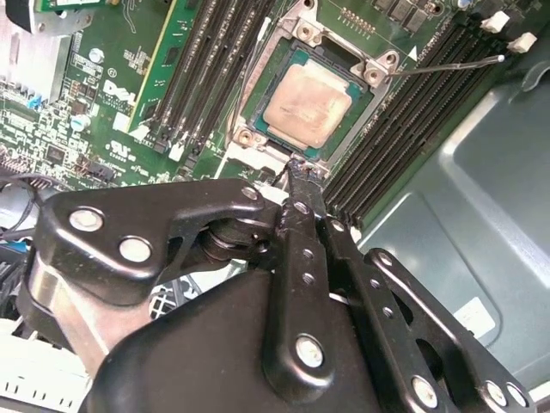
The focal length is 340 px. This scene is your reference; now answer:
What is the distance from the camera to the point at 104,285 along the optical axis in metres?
0.064

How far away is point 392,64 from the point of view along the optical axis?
19.5 centimetres

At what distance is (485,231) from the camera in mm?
167

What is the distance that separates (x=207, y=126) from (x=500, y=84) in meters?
0.178

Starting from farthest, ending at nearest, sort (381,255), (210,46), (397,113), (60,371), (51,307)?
(60,371), (397,113), (210,46), (381,255), (51,307)

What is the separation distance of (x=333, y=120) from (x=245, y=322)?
16.2cm

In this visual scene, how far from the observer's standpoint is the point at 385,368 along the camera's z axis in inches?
2.70

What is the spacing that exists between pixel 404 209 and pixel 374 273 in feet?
0.482

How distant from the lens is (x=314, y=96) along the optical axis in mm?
199

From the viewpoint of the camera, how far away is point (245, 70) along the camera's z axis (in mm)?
198

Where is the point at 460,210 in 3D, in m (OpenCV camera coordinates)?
(0.103, 0.003, 0.187)

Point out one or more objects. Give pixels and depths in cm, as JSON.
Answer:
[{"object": "cpu", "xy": [303, 105], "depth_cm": 20.2}]

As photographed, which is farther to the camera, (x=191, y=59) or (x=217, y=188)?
(x=191, y=59)

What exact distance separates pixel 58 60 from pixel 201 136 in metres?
0.089

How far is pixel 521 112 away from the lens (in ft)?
0.598

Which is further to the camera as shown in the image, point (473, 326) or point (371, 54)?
point (371, 54)

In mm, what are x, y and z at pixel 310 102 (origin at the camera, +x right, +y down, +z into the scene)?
(22, -60, 201)

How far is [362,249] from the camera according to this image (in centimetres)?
25.7
